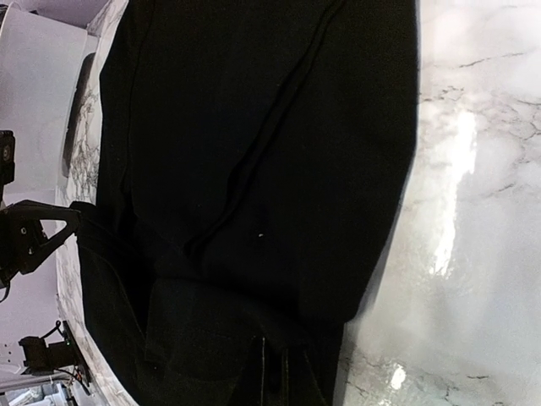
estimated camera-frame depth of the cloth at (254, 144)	13.3cm
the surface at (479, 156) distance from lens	7.8cm
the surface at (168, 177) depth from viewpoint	17.5cm
